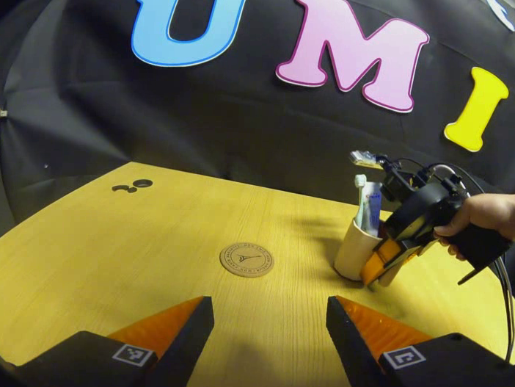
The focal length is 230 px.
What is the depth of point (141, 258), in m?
0.298
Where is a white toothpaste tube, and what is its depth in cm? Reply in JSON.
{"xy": [373, 211], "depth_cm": 32.9}
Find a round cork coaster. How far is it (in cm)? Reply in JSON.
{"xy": [246, 259], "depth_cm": 35.9}
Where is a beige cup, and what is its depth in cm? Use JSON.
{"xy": [351, 255], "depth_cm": 35.1}
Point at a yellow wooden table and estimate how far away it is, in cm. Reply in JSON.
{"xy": [97, 258], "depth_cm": 26.5}
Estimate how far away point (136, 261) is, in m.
0.288
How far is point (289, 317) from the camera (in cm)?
26.4
